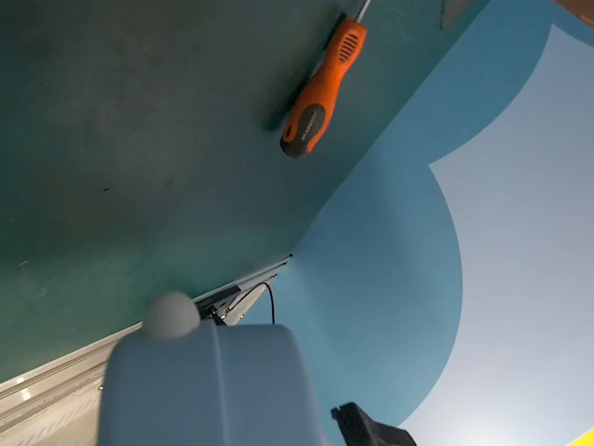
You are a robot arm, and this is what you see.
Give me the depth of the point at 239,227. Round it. 39 centimetres
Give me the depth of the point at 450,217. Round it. 65 centimetres
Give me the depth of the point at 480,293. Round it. 65 centimetres
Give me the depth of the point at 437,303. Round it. 67 centimetres
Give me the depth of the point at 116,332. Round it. 32 centimetres
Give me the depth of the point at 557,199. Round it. 61 centimetres
